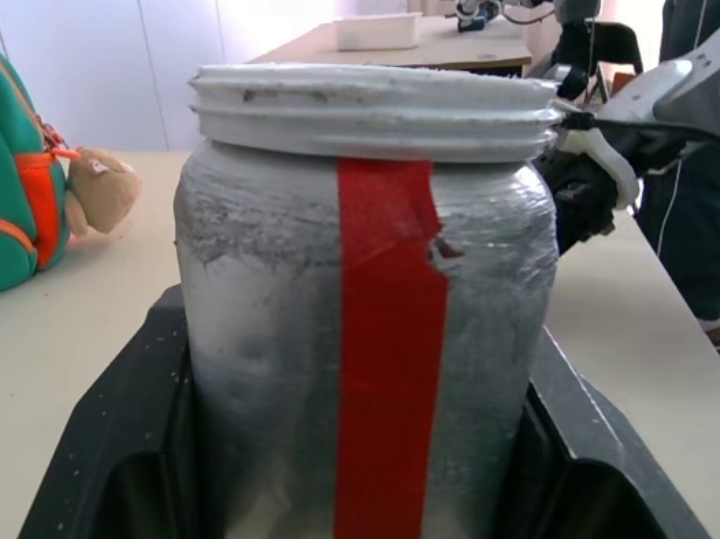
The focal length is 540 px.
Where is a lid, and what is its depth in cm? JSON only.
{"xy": [370, 112], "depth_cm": 5.5}
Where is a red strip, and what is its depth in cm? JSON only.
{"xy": [394, 297], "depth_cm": 5.6}
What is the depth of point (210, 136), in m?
0.06
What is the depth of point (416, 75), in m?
0.06
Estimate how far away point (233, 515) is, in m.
0.07
